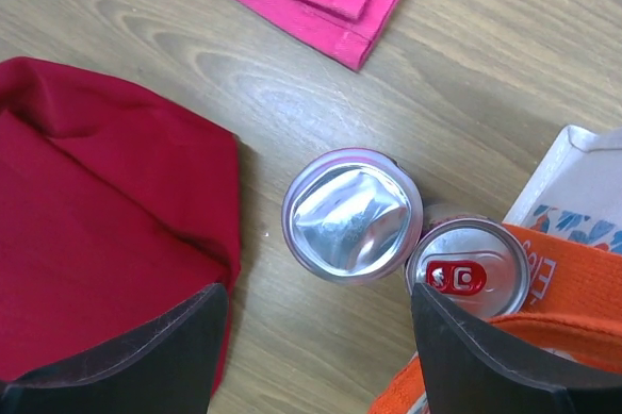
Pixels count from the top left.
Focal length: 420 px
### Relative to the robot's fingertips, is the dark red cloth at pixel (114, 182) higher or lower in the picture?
higher

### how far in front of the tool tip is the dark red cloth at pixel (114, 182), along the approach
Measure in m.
around 0.145 meters

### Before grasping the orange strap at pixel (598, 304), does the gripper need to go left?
nope

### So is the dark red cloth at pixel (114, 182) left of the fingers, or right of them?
left

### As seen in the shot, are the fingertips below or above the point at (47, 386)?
above

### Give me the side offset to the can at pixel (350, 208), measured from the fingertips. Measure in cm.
right 1.3 centimeters

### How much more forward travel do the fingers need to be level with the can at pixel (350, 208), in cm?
around 3.1 centimeters

